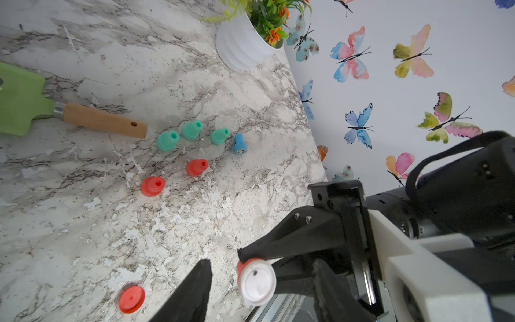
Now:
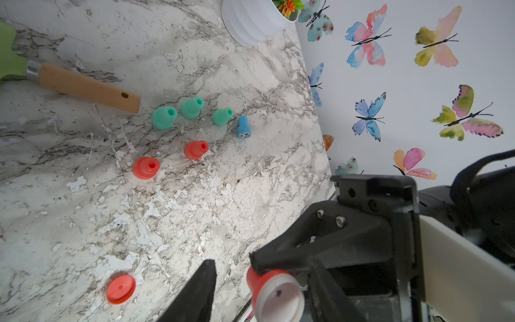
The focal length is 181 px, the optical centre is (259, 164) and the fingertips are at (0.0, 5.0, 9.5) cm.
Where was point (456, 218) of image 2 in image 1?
[411, 211]
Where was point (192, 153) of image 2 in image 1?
[193, 170]
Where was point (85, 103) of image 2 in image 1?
[100, 133]
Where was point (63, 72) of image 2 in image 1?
[83, 109]
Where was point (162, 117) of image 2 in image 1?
[166, 140]
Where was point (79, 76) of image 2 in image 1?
[95, 111]
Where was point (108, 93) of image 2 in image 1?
[119, 123]
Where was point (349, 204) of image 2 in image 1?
[319, 206]
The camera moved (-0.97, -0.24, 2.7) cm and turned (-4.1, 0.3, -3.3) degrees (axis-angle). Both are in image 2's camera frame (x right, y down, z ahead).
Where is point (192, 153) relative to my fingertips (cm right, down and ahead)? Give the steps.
In image 1: (193, 170)
Lens distortion: small
With the camera's turn undone = (193, 170) rotated by (4.1, -0.3, 3.3) degrees = (192, 153)
Shift in x = 192 - 192 = 0 px, too small to triangulate
Depth ≈ 26.9 cm
Right of the camera ≈ -10.1 cm
Down from the camera ≈ -1.5 cm
From the fingertips = (right, down, depth) - fingertips = (-10.1, -1.5, 26.9) - (0.0, 5.0, 9.5) = (-10.1, -6.5, 17.4) cm
If I closed now, would that point be between the fingertips? no
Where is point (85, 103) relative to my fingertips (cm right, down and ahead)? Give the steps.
In image 1: (100, 133)
Lens distortion: small
With the camera's turn undone = (100, 133) rotated by (4.1, -0.3, 3.3) degrees = (98, 110)
Shift in x = 98 - 85 = 13 px
Pixels from centre = 98 - 259 = -161 px
Depth = (focal length · move right - pixels from centre · move ahead) / shift = (181 · (-0.97) - (-161) · 2.7) / 13 = (-175.57 - (-434.7)) / 13 = 259.13 / 13 = 19.9 cm
Right of the camera ≈ -19.3 cm
Down from the camera ≈ -6.3 cm
From the fingertips = (right, down, depth) - fingertips = (-19.3, -6.3, 19.9) - (0.0, 5.0, 9.5) = (-19.3, -11.3, 10.4) cm
If I closed now, would that point be between the fingertips? no
